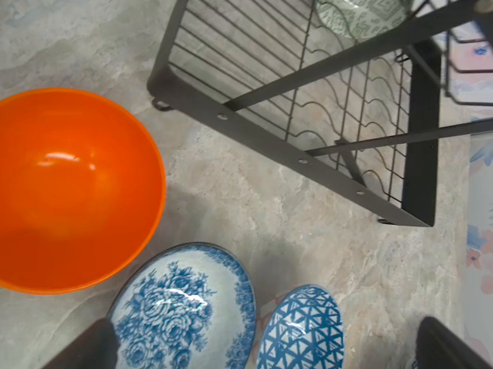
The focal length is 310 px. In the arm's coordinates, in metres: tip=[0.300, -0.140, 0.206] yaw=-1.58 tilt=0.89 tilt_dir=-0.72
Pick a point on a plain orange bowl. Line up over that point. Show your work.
Plain orange bowl: pixel (52, 189)
Going straight down, the gripper lands at: (128, 272)
Offset right in the image ≈ -0.042 m
Offset up in the image ≈ 0.051 m
Image right, in the arm's axes = (cos(yaw), sin(yaw)) = (cos(-1.58), sin(-1.58)) = (-0.009, -1.000)
Image up, in the arm's axes = (-sin(yaw), cos(yaw)) = (1.000, -0.009)
Move = offset right * image right + offset up * image up = -0.042 * (-0.009, -1.000) + 0.051 * (1.000, -0.009) = (0.051, 0.042) m
Goal = tip + move = (0.300, -0.140) + (0.051, 0.042) = (0.351, -0.098) m
Distance to move = sqrt(0.051^2 + 0.042^2) = 0.066 m
Lined up before moving (within 0.02 m)? 0.066 >= 0.02, so no
